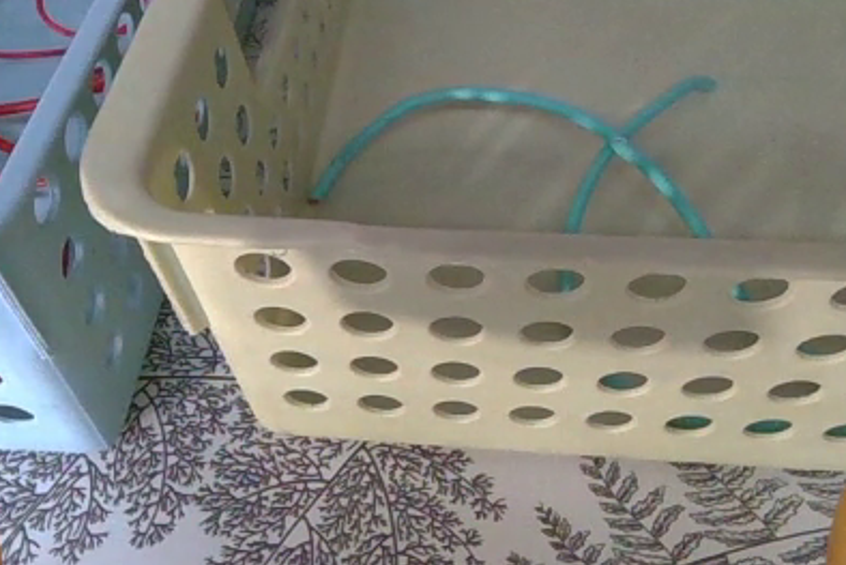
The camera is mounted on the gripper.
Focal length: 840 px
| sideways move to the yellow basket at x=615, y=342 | right by 0.034 m |
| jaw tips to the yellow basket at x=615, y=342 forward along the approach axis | 0.045 m |
